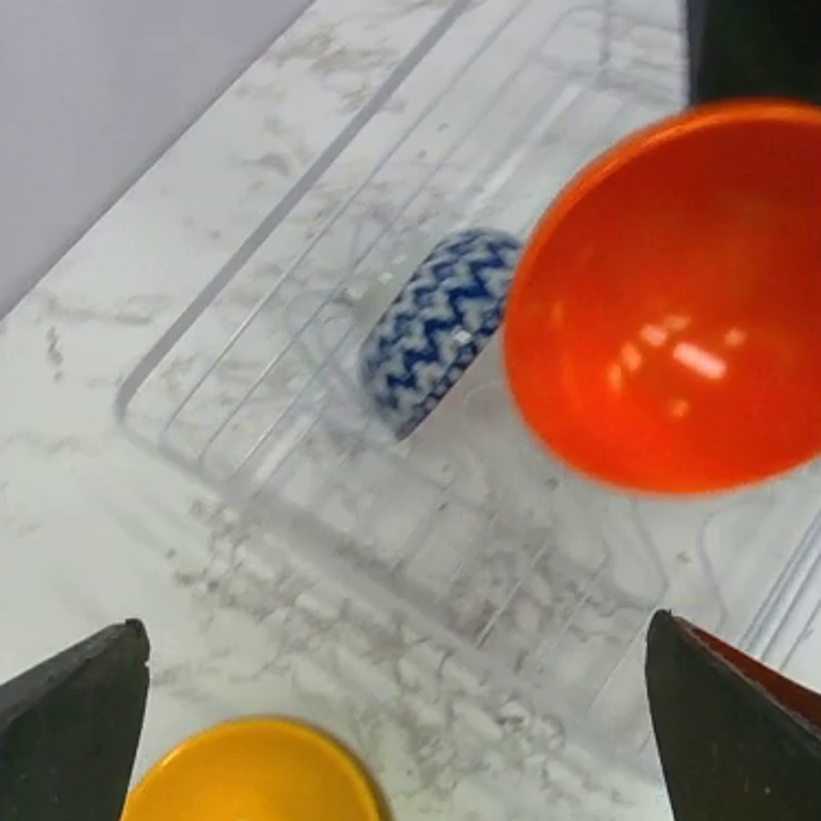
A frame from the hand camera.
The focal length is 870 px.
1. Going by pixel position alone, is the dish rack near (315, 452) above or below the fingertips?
above
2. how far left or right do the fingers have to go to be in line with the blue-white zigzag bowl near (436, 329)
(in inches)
right 0.6 inches
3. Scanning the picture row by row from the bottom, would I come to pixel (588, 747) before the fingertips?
yes
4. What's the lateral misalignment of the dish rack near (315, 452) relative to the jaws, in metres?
left 0.049 metres
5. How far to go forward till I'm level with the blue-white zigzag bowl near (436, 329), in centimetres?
22.5 centimetres
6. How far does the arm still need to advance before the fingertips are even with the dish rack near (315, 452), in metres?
0.274 metres
